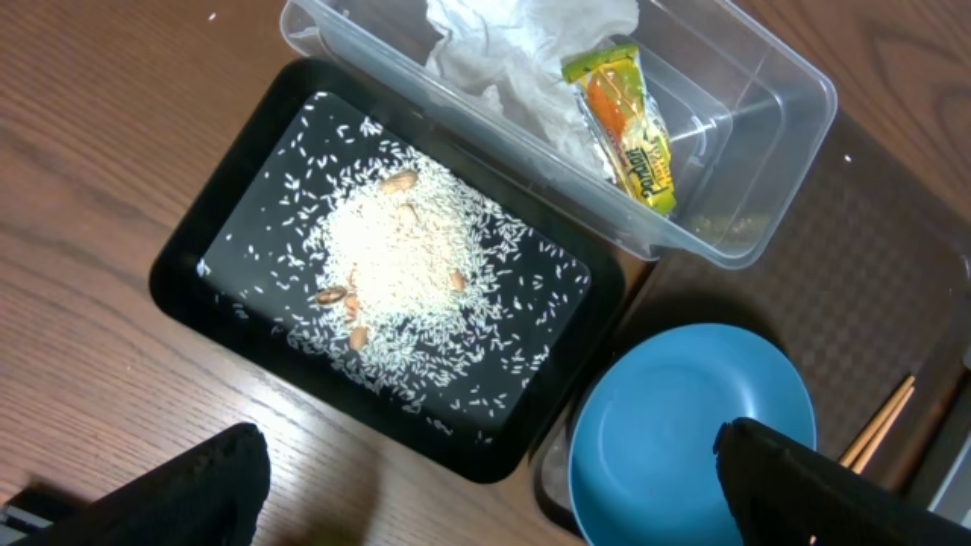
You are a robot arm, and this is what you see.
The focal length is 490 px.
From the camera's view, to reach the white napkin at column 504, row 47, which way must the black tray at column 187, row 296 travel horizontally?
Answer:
Right
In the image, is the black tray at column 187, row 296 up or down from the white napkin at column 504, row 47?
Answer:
Down
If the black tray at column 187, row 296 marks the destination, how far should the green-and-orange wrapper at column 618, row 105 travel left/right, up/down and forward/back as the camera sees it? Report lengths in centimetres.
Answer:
29.5 centimetres to the left / 13.1 centimetres down / 0.3 centimetres back
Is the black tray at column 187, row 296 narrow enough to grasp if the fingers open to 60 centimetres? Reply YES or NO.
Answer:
YES
